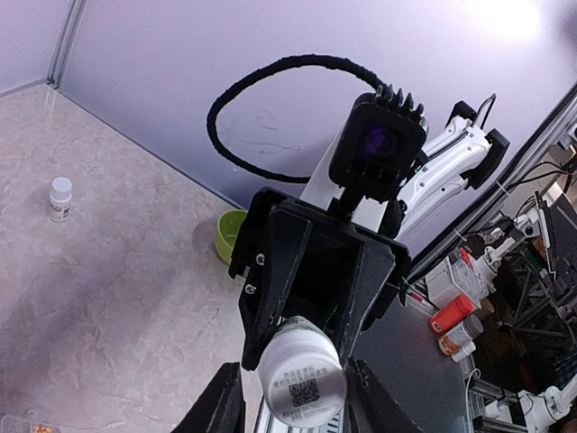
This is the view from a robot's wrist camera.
**Please report the offset of the bottle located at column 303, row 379 from the fingertips as a signed x, y, z triple in cm along the camera axes x right, y down, z forward.**
0.3, -0.2, -0.8

